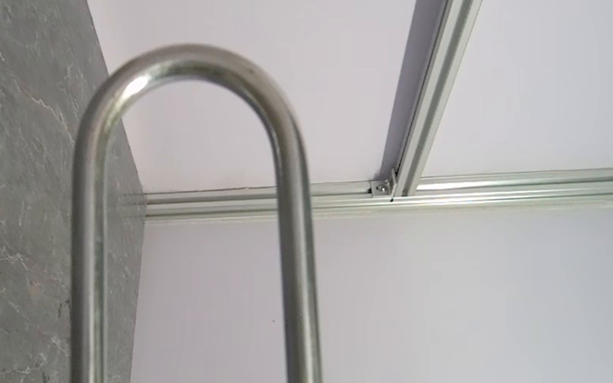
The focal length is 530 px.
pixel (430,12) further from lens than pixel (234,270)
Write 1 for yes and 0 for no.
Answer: 0
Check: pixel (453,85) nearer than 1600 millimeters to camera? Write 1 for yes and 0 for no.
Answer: 1
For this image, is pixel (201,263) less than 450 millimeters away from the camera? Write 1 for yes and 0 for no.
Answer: 0
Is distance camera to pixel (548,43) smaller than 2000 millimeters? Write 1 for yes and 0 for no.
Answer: 1
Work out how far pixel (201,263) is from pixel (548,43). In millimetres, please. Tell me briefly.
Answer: That's roughly 489 millimeters.
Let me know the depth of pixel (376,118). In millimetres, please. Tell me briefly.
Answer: I'd estimate 765 millimeters.
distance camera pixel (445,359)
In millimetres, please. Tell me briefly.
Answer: About 733 millimeters from the camera.
